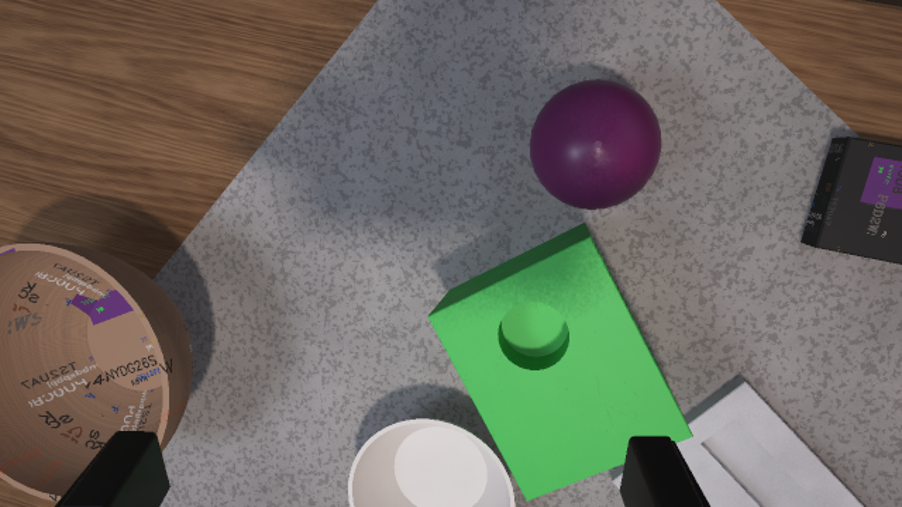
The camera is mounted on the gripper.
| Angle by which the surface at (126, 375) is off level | 0 degrees |
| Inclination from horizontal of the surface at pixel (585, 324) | 0 degrees |
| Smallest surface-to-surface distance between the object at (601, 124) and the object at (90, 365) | 18.9 centimeters |
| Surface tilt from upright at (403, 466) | 90 degrees |
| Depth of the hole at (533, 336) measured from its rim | 1.8 centimeters |
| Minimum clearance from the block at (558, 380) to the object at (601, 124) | 0.9 centimeters |
